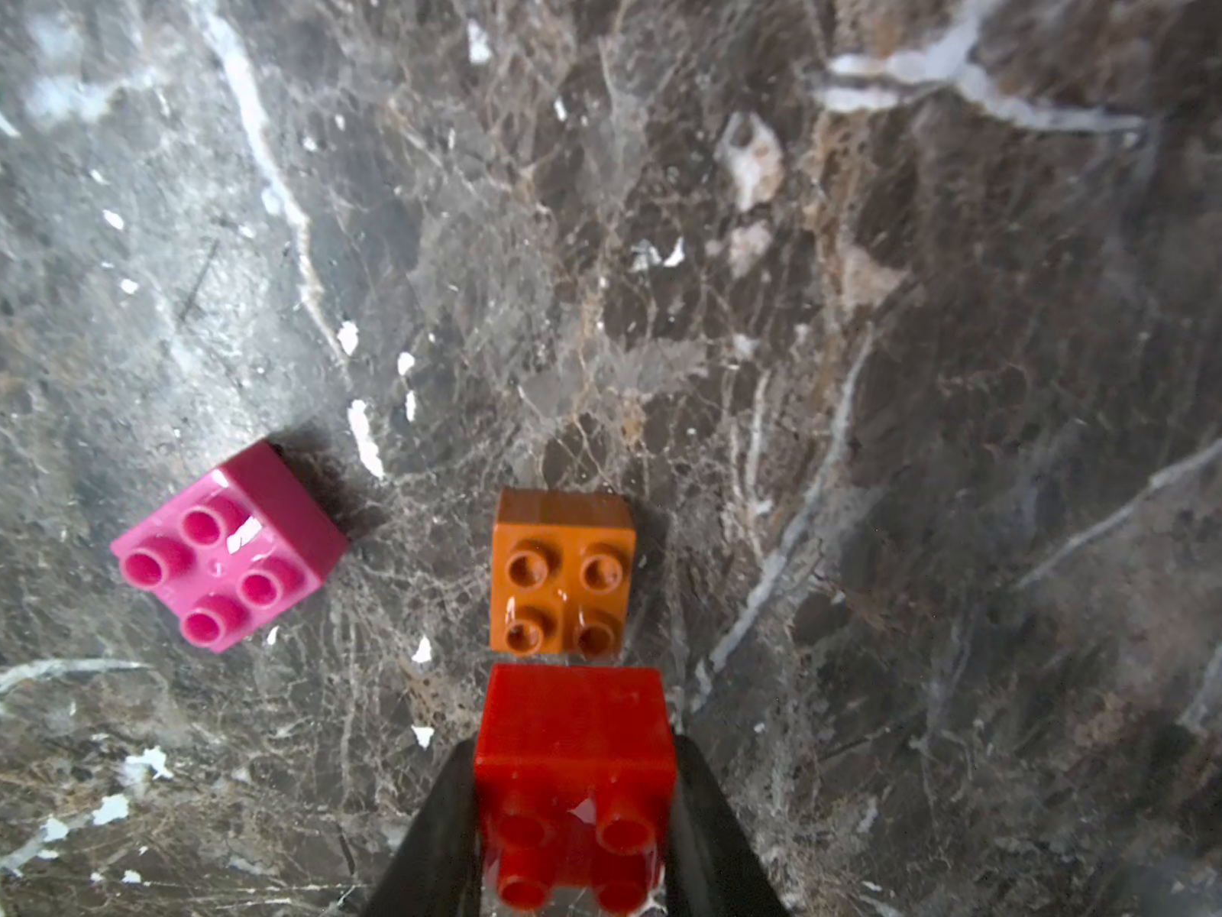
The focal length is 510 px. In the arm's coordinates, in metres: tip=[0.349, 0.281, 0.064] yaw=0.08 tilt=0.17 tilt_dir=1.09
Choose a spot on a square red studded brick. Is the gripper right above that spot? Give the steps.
Square red studded brick: pixel (572, 714)
Where the gripper would land: (567, 764)
Offset right in the image: about 0.000 m
Offset up in the image: about 0.014 m
Image right, in the arm's axes = (cos(yaw), sin(yaw)) = (cos(0.08), sin(0.08)) = (0.997, 0.080)
Image up, in the arm's axes = (-sin(yaw), cos(yaw)) = (-0.080, 0.997)
Move = offset right * image right + offset up * image up = 0.000 * (0.997, 0.080) + 0.014 * (-0.080, 0.997) = (-0.001, 0.014) m
Target = tip + move = (0.349, 0.281) + (-0.001, 0.014) = (0.348, 0.295) m
Length of the move = sqrt((-0.001)^2 + 0.014^2) = 0.014 m
Lined up (within 0.02 m)? 0.014 < 0.02, so yes
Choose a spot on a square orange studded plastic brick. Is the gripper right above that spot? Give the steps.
Square orange studded plastic brick: pixel (563, 571)
Where the gripper would land: (567, 764)
Offset right in the image: about 0.001 m
Offset up in the image: about 0.023 m
Image right, in the arm's axes = (cos(yaw), sin(yaw)) = (cos(0.08), sin(0.08)) = (0.997, 0.080)
Image up, in the arm's axes = (-sin(yaw), cos(yaw)) = (-0.080, 0.997)
Move = offset right * image right + offset up * image up = 0.001 * (0.997, 0.080) + 0.023 * (-0.080, 0.997) = (-0.001, 0.023) m
Target = tip + move = (0.349, 0.281) + (-0.001, 0.023) = (0.348, 0.304) m
Length of the move = sqrt((-0.001)^2 + 0.023^2) = 0.023 m
Lined up (within 0.02 m)? 0.023 >= 0.02, so no
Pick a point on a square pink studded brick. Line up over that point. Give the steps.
Square pink studded brick: pixel (226, 549)
Where the gripper would land: (567, 764)
Offset right in the image: about -0.071 m
Offset up in the image: about 0.028 m
Image right, in the arm's axes = (cos(yaw), sin(yaw)) = (cos(0.08), sin(0.08)) = (0.997, 0.080)
Image up, in the arm's axes = (-sin(yaw), cos(yaw)) = (-0.080, 0.997)
Move = offset right * image right + offset up * image up = -0.071 * (0.997, 0.080) + 0.028 * (-0.080, 0.997) = (-0.073, 0.022) m
Target = tip + move = (0.349, 0.281) + (-0.073, 0.022) = (0.276, 0.303) m
Length of the move = sqrt((-0.073)^2 + 0.022^2) = 0.076 m
Lined up to begin with (within 0.02 m)? 0.076 >= 0.02, so no
